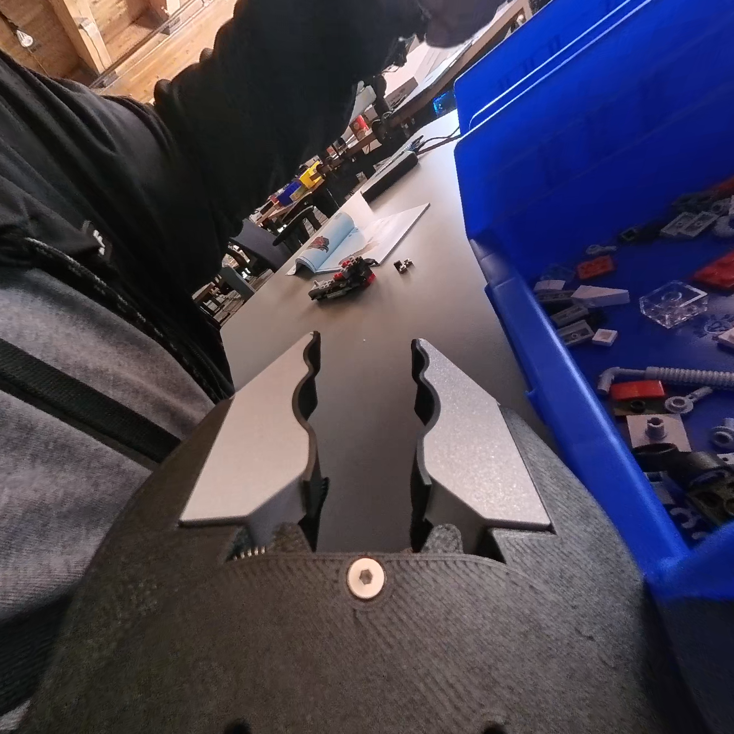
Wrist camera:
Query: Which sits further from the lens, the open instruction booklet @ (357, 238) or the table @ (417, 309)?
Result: open instruction booklet
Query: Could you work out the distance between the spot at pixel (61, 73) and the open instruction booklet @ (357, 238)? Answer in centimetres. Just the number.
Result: 627.4
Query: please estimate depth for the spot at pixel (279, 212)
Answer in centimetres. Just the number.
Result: 303.4
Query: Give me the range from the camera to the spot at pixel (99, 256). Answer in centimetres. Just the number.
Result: 24.4
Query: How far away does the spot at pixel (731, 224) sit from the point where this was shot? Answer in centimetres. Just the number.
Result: 15.6
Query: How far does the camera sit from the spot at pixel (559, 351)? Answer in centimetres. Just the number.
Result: 11.5
